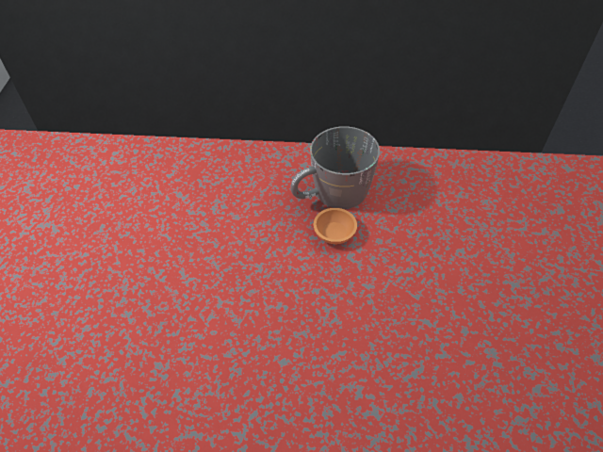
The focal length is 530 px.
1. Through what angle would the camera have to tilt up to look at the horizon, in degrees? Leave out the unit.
52
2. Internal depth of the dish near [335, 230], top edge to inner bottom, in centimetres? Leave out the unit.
1.6
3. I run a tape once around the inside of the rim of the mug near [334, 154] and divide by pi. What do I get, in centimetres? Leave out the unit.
8.6
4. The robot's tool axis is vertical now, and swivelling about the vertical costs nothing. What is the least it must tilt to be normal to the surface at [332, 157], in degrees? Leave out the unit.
82
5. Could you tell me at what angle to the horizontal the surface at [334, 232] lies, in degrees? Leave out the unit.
0
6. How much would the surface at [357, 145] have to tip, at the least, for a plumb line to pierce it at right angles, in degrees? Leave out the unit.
85
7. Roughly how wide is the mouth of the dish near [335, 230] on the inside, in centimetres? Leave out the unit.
4.9
